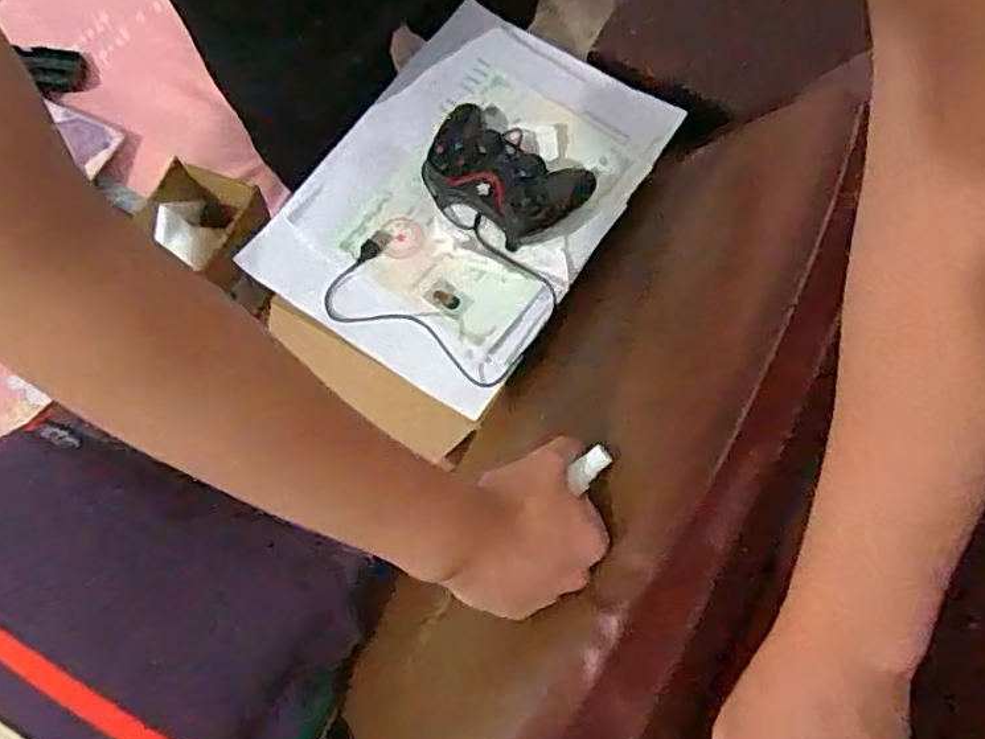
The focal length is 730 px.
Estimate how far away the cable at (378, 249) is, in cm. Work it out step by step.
Edge pixels: (340, 273), (524, 357)
Actual size ≈ 18.1 cm
Size in pixels = √((524 − 340)² + (357 − 273)²) = 202 px
Depth = focal length × actual size ÷ size in pixels = 730 × 18.1 ÷ 202 = 65.4 cm
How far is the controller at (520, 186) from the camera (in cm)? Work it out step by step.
Edge pixels: (441, 122), (583, 205)
Actual size ≈ 15.1 cm
Size in pixels = √((583 − 441)² + (205 − 122)²) = 164 px
Depth = focal length × actual size ÷ size in pixels = 730 × 15.1 ÷ 164 = 67.2 cm
